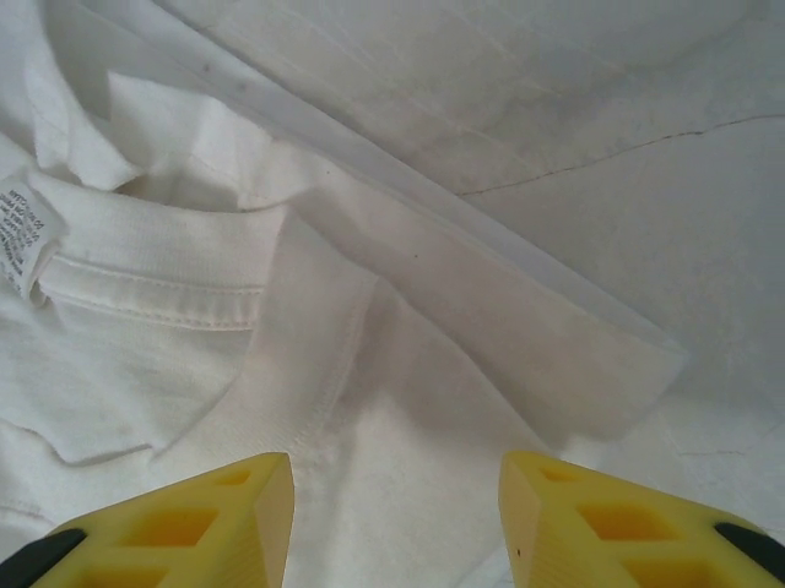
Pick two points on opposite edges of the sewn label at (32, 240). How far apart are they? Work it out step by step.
True span ~ 2.5 cm
Opposite edges: (32, 189), (32, 287)
Span in pixels = 287 - 189 = 98 px
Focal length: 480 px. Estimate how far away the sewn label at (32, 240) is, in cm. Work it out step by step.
Depth = focal length * true span / span in pixels = 480 * 2.5 / 98 = 12.2 cm
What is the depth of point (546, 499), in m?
0.070
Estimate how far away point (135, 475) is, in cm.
12.7
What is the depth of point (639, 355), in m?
0.110
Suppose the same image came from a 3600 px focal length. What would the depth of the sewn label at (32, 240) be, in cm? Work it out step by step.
Depth = focal length * true span / span in pixels = 3600 * 2.5 / 98 = 91.8 cm
